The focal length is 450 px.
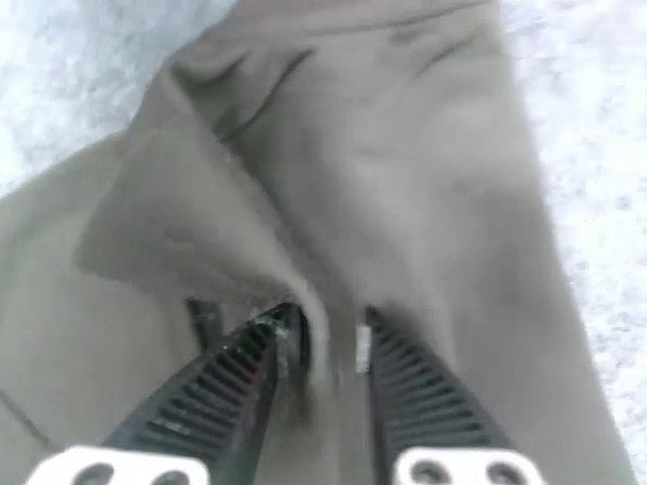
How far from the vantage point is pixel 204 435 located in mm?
82

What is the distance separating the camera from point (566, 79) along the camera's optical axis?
0.522 ft

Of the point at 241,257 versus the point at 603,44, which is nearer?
the point at 241,257

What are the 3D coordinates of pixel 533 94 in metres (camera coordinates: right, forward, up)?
(0.069, 0.158, 0.051)

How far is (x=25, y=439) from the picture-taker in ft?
0.439

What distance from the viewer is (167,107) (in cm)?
13.3

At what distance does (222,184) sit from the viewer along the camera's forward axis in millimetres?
135

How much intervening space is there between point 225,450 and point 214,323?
0.064 metres

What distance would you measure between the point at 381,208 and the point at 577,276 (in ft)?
0.266

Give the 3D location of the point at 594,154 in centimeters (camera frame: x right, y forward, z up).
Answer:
(9.3, 16.3, 3.2)

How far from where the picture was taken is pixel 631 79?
0.534 feet

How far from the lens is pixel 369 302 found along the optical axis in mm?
143

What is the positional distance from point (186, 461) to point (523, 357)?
0.119 meters

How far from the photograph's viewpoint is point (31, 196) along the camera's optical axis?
0.134m

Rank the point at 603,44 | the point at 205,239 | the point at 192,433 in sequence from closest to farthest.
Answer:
the point at 192,433 < the point at 205,239 < the point at 603,44

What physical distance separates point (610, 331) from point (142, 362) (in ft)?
0.537

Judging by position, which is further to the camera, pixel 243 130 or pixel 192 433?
pixel 243 130
